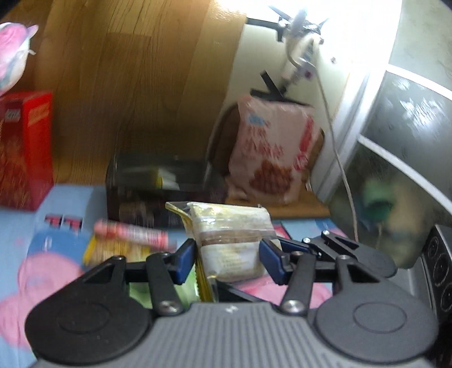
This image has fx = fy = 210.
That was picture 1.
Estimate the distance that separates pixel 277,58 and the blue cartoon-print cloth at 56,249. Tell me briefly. Straight line: 0.567 m.
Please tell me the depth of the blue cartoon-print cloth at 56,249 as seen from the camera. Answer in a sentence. The blue cartoon-print cloth at 56,249 sits about 0.215 m away.
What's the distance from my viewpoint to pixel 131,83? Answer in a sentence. I'd say 0.314 m.
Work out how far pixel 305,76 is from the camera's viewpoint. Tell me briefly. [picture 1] About 0.402 m from the camera.
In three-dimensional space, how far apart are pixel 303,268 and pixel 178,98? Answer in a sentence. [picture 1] They're about 0.382 m apart.
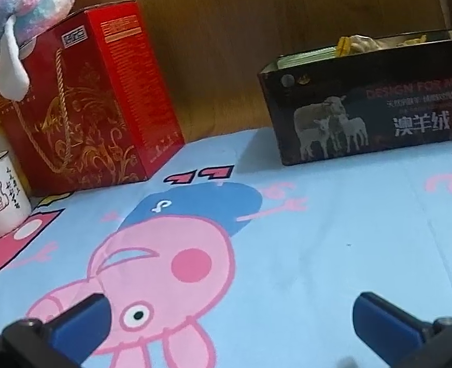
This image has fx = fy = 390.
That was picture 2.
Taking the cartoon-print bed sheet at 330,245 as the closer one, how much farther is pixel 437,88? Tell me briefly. Approximately 0.052 m.
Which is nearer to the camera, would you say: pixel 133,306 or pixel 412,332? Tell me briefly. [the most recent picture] Pixel 412,332, by the look of it.
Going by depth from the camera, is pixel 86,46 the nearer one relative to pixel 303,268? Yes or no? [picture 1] no
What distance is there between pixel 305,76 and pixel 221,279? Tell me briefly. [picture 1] Just about 0.460 m.
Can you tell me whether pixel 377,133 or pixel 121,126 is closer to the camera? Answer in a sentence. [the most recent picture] It looks like pixel 377,133 is nearer.
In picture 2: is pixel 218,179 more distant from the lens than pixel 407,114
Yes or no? yes
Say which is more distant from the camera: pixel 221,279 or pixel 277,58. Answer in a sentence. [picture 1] I think pixel 277,58.
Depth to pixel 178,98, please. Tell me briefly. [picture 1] Roughly 0.368 m.
